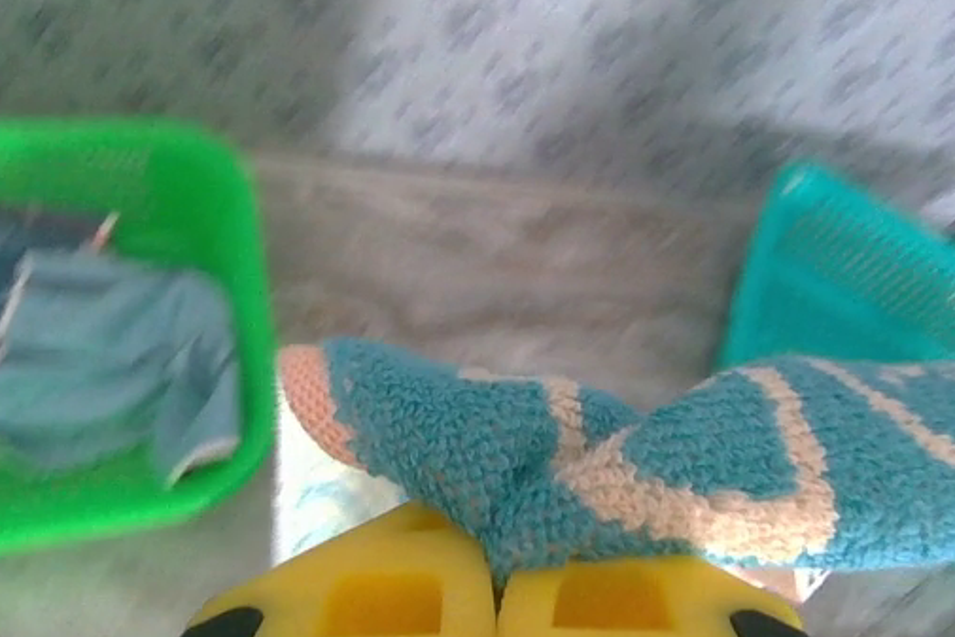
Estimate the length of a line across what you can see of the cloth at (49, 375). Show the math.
True size ≈ 14.4 cm
Edges: (40, 251), (56, 470)
Apparent size = √((56 − 40)² + (470 − 251)²) = 220 px
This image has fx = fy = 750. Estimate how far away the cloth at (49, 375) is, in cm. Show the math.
Distance = focal length × true size / apparent size = 750 × 14.4 / 220 = 49.1 cm
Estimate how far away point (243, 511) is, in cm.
48.8
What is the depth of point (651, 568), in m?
0.070
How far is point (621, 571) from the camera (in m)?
0.071
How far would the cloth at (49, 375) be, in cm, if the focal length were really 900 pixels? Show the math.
Distance = focal length × true size / apparent size = 900 × 14.4 / 220 = 58.9 cm
